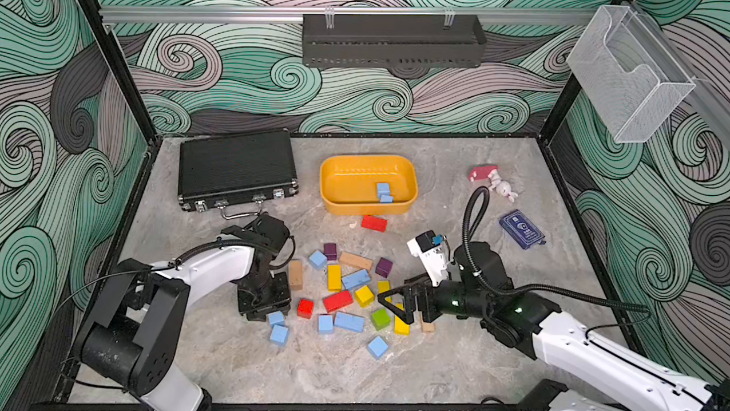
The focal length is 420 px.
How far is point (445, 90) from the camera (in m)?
1.173
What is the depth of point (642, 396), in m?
0.458
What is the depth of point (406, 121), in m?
1.244
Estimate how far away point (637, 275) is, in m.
0.924
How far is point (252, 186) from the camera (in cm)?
103.2
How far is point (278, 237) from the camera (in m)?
0.783
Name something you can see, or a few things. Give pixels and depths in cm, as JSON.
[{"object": "blue cube", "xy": [279, 334], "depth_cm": 84.0}, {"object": "red cube", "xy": [305, 308], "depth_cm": 88.3}, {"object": "blue cube", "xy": [377, 348], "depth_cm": 82.4}, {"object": "wooden block angled", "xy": [345, 257], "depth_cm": 97.6}, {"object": "black briefcase", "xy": [203, 170], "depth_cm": 106.8}, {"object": "clear acrylic holder", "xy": [627, 72], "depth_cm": 80.2}]
